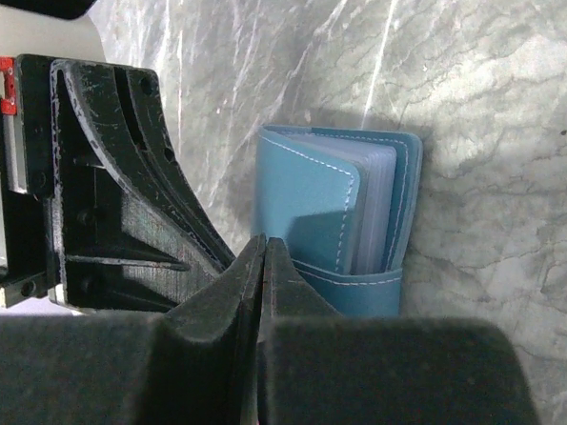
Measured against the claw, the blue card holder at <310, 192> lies right.
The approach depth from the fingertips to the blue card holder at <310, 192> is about 12mm.
